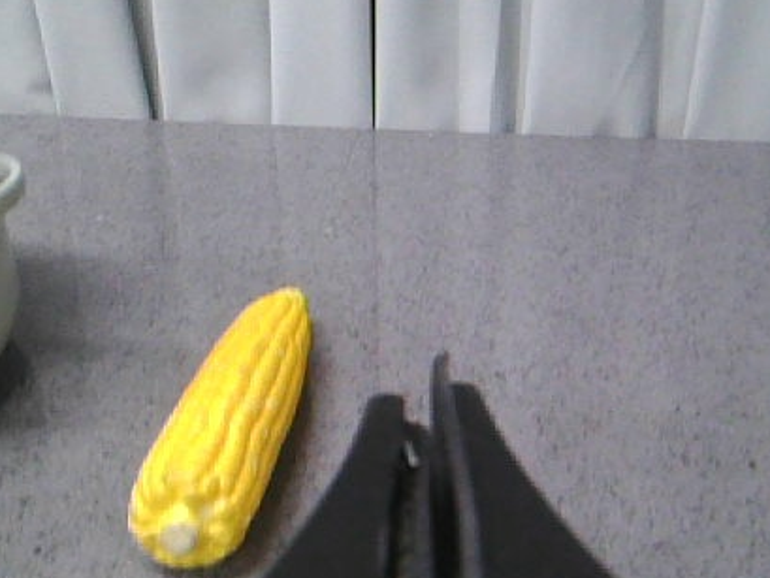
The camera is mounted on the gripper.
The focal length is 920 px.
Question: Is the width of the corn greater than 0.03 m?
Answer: Yes

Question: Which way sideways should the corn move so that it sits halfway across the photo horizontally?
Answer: Right

